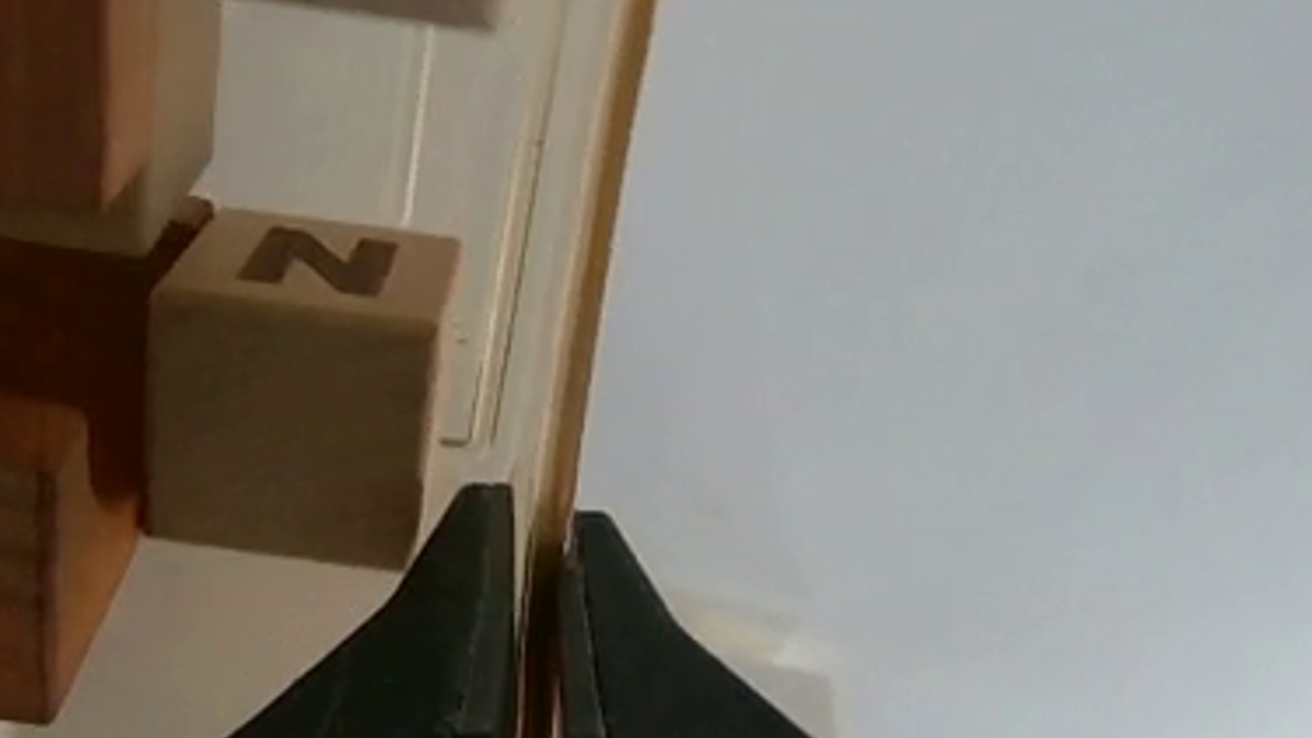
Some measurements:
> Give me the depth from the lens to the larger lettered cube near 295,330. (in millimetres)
approx. 129 millimetres
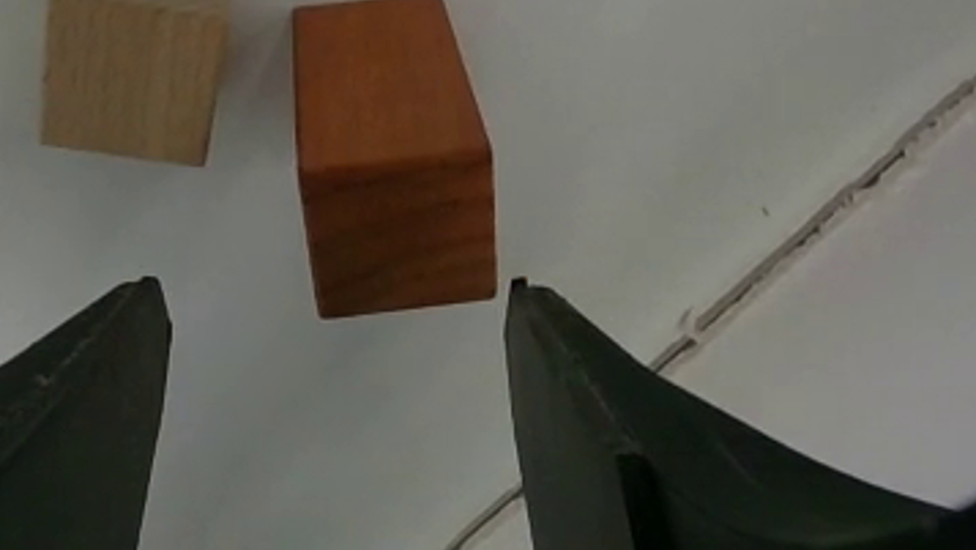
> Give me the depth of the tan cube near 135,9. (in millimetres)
approx. 175 millimetres
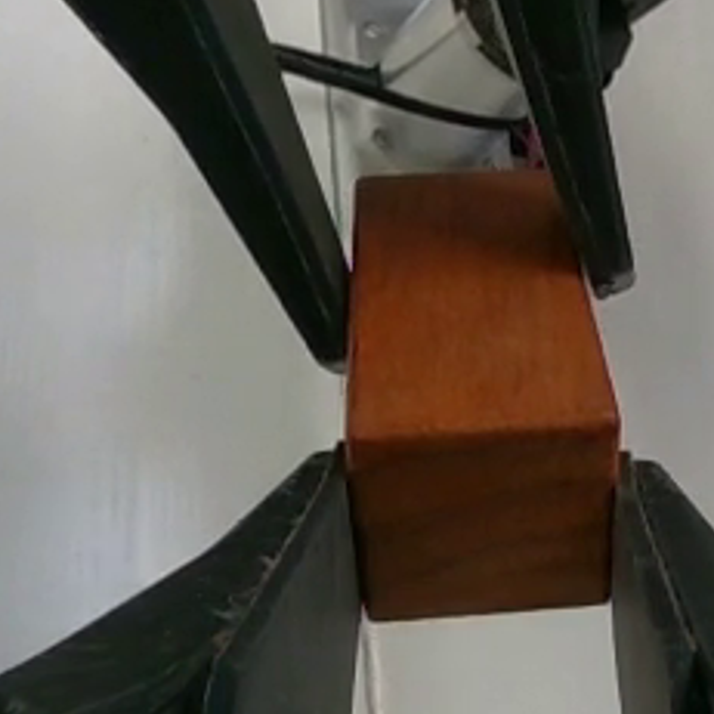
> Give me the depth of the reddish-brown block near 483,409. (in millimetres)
approx. 133 millimetres
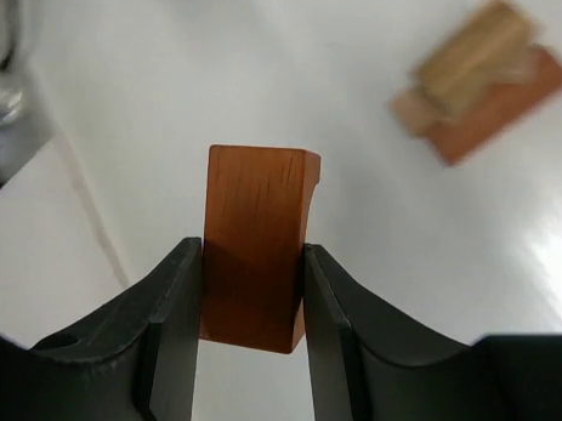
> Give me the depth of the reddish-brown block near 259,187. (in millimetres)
approx. 139 millimetres
